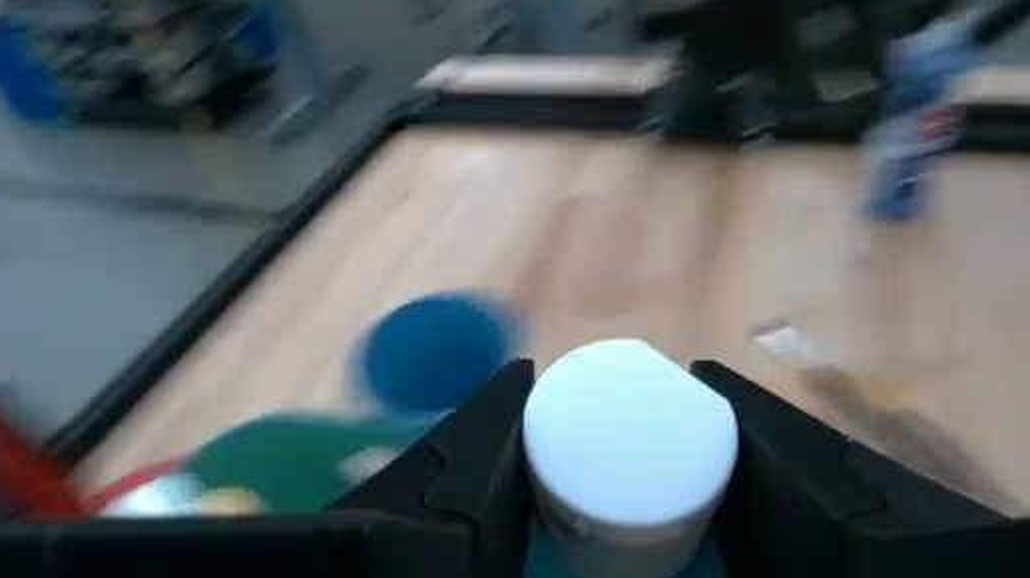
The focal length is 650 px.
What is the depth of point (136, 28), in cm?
247.5
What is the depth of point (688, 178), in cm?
62.9
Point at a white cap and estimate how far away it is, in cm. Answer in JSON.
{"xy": [626, 447], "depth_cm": 7.9}
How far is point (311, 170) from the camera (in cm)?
246.4
